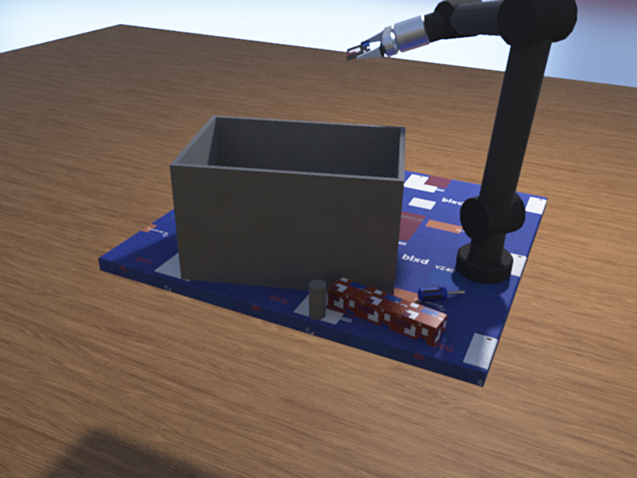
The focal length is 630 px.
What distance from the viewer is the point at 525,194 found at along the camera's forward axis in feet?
4.855

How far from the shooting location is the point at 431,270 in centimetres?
117.8

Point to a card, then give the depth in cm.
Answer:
(357, 50), 139.3 cm

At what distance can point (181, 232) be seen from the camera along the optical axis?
1.087 metres

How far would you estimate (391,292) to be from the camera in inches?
43.00

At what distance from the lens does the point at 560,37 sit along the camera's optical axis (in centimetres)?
94.5

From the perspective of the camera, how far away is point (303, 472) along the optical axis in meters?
1.608

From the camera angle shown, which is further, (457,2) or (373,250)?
(457,2)

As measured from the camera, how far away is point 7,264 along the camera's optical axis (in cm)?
245.2

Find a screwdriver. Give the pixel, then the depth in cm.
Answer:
(435,293), 107.7 cm

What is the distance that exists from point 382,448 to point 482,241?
0.793 metres

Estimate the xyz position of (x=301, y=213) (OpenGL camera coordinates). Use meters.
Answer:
(-0.028, 0.043, -1.040)

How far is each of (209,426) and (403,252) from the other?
84.2 cm

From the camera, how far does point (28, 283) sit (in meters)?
2.338

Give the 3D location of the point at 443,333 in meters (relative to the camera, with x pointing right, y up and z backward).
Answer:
(0.200, -0.150, -1.006)

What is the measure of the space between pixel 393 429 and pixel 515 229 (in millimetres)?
836

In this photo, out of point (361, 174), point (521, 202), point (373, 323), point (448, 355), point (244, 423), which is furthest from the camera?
point (244, 423)

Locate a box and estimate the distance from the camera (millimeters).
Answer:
[388,311], 1002 millimeters

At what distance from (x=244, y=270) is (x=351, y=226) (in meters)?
0.210

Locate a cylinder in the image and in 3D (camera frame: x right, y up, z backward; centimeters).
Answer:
(317, 299), at (-0.2, -9.7, -101.6)

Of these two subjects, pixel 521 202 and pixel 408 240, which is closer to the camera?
pixel 521 202
